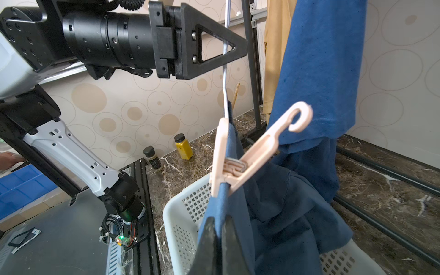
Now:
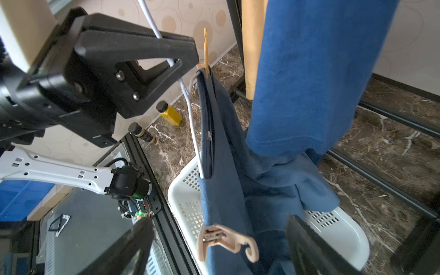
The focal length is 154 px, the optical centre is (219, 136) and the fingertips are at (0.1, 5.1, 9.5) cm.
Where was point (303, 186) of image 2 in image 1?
[313, 217]
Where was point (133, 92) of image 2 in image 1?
[195, 54]
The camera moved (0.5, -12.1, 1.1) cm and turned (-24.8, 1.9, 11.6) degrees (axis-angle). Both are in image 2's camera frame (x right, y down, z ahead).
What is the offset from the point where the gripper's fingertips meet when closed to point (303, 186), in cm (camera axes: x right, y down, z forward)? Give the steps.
Same point in image 1: (313, 217)
Lens distortion: small
Corrected for the turn = (313, 217) rotated by (24.8, -1.9, -11.6) degrees = (304, 126)
Parallax in y = 126 - 186 = -60 px
Pixels from centre = 126 - 136 = -10 px
Depth = (focal length * move down - pixels from centre * move ahead) / parallax = (154 * (-12.1) - (-10) * 1.1) / (-60) = (-1863.4 - (-11)) / (-60) = -1852.4 / (-60) = 30.9 cm
Right of the camera ~ 16.9 cm
Down from the camera ~ 9.3 cm
Offset = (right, down, depth) - fingertips = (16.9, 9.3, 30.9) - (0.1, 5.1, 9.5) = (16.8, 4.2, 21.4) cm
Between the fingers? no
